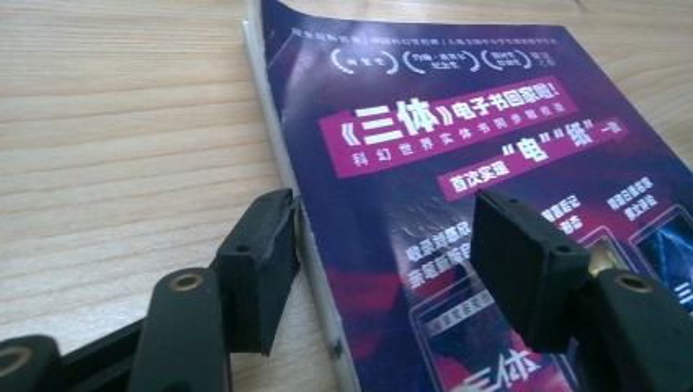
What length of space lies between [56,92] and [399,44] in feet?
0.435

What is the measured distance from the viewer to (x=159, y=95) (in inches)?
5.08

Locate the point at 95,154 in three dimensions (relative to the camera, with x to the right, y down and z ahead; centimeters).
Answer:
(-8.1, -1.3, 11.3)

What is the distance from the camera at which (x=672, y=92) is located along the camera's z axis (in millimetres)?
214

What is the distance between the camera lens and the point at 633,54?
0.744ft

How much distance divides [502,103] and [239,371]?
0.469 ft

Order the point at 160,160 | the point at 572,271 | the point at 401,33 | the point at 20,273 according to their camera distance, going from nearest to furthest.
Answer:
the point at 572,271 → the point at 20,273 → the point at 160,160 → the point at 401,33

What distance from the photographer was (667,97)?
8.24 inches

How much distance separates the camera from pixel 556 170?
14.0cm

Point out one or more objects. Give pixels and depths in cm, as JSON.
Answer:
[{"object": "magazine", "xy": [458, 105], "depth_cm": 14.7}]

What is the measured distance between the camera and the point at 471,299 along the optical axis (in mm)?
104

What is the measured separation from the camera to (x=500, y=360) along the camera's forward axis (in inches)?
3.81

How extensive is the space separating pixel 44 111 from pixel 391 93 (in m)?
0.120

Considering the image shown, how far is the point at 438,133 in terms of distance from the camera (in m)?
0.136

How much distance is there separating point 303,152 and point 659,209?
14.6 centimetres

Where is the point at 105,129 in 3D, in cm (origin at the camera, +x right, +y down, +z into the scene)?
(-8.1, -2.2, 11.8)

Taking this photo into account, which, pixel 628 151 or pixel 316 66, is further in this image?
pixel 628 151

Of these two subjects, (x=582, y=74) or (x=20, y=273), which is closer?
(x=20, y=273)
